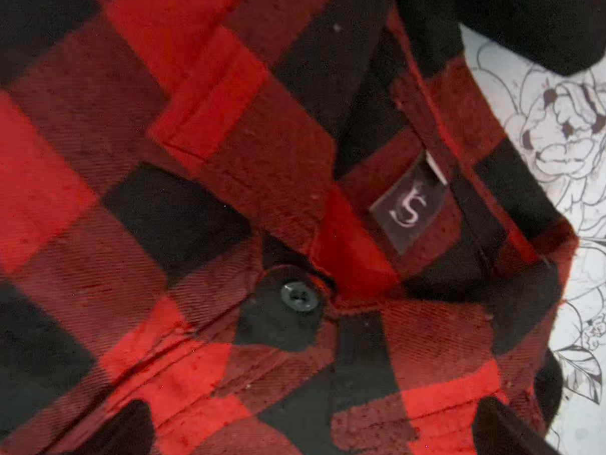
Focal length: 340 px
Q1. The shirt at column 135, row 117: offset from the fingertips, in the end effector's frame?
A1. Left 5.5 centimeters, up 7.0 centimeters and forward 4.3 centimeters

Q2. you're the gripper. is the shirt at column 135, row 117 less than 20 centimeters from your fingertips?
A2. Yes

